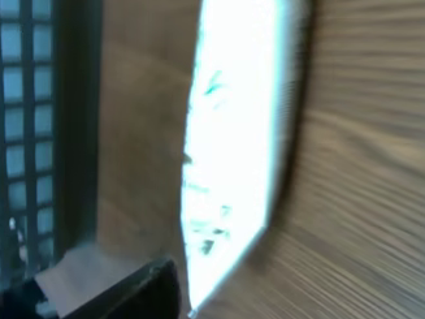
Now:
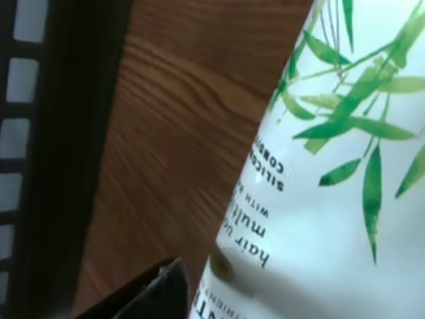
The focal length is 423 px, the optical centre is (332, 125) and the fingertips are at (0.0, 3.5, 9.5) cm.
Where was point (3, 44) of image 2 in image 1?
[28, 61]
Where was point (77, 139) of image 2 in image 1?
[82, 117]
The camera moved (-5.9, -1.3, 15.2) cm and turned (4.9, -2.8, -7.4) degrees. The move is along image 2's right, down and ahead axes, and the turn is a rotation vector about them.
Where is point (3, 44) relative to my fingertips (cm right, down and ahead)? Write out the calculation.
In image 1: (28, 61)
Lens distortion: small
Corrected for the turn = (28, 61) rotated by (-4.9, 2.8, 7.4) degrees = (70, 64)
Shift in x = 70 − 3 = 67 px
Pixels from centre = 70 − 332 = -262 px
Depth = (focal length × move right − pixels from centre × move ahead) ÷ shift = (423 × (-5.9) − (-262) × 15.2) ÷ 67 = (-2495.7 − (-3982.4)) ÷ 67 = 1486.7 ÷ 67 = 22.2 cm
Right of the camera ≈ -17.6 cm
Down from the camera ≈ -4.3 cm
From the fingertips = (right, down, depth) − fingertips = (-17.6, -4.3, 22.2) − (0.0, 3.5, 9.5) = (-17.6, -7.8, 12.7) cm
Between the fingers? no
